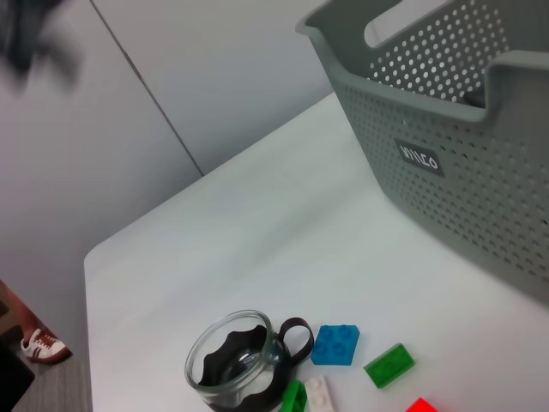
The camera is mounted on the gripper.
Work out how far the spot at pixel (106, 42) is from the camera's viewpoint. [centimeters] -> 76.5 centimetres
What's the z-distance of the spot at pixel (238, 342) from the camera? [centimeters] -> 42.4 centimetres
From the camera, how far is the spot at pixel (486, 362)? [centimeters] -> 33.8 centimetres
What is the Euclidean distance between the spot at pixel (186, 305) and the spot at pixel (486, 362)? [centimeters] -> 32.2 centimetres
